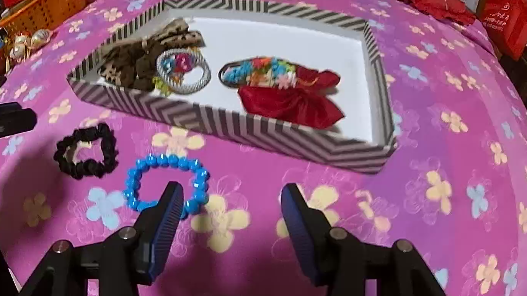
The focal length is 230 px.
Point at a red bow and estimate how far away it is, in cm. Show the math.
Position in the image: (301, 104)
Edge pixels: (242, 86), (330, 100)
Span in the image = √((330 − 242)² + (100 − 86)²) = 89 px
Actual span ≈ 7.2 cm
Depth = focal length × actual span ÷ span in the image = 230 × 7.2 ÷ 89 = 18.6 cm
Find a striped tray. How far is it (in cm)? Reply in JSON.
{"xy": [347, 148], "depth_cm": 14.3}
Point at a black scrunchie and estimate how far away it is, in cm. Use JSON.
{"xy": [90, 166], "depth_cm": 17.4}
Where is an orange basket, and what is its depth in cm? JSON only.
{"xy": [52, 8], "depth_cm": 47.0}
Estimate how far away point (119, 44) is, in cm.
25.6
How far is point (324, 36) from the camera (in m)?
0.291
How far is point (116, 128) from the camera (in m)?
0.212
